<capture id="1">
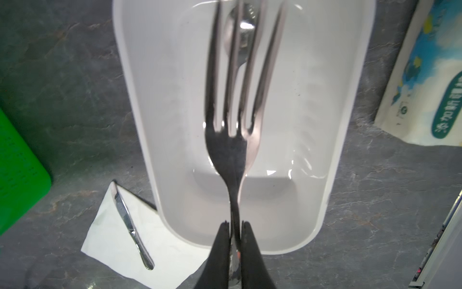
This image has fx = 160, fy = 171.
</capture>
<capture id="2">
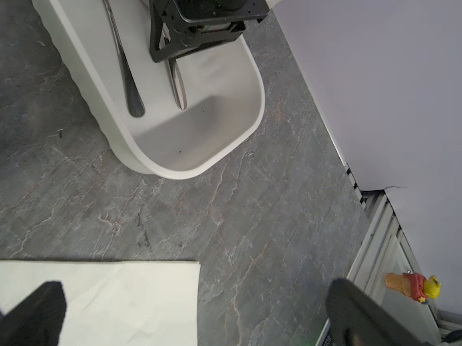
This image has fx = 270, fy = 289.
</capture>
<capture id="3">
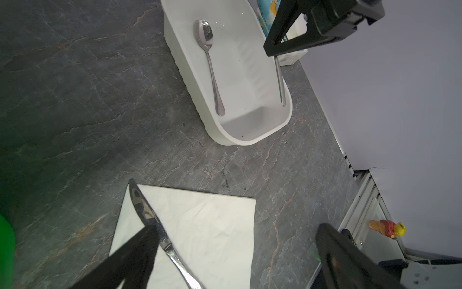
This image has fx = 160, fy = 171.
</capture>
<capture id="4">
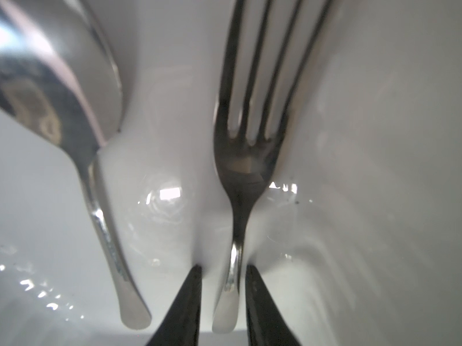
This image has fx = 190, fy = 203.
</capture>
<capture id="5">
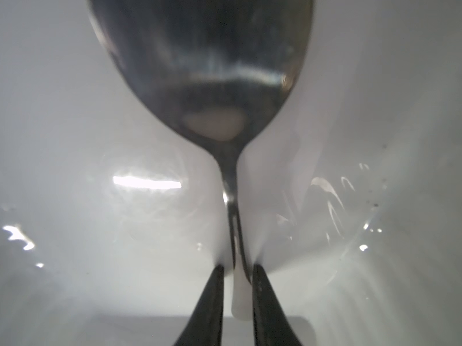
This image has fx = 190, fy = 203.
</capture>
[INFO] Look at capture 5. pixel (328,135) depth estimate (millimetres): 55
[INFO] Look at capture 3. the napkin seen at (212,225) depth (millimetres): 246
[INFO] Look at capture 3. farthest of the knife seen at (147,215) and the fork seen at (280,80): fork
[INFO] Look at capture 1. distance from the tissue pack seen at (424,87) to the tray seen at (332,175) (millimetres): 89
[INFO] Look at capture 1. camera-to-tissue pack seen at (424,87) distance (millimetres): 120
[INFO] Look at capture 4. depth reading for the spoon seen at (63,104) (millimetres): 48
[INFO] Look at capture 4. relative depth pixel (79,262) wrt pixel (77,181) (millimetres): 25
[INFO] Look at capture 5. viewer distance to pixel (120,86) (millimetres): 47
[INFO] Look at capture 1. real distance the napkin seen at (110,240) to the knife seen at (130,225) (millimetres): 67
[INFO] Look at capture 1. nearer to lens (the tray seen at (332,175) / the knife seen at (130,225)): tray
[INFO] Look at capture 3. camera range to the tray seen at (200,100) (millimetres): 230
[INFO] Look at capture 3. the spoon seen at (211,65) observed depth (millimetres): 301
